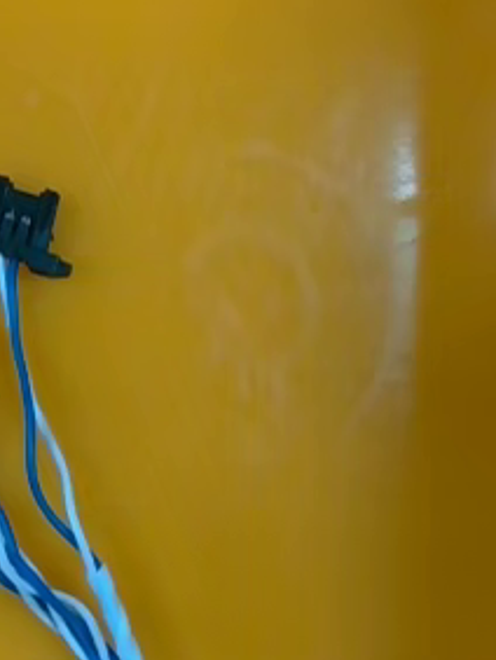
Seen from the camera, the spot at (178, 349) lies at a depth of 12.2 centimetres.
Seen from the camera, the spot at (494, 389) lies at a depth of 13.2 centimetres.
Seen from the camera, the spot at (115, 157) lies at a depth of 12.0 centimetres.
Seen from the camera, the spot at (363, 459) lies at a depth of 12.8 centimetres.
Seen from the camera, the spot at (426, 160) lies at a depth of 12.9 centimetres.
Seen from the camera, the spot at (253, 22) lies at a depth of 12.4 centimetres.
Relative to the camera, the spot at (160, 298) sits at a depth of 12.1 centimetres.
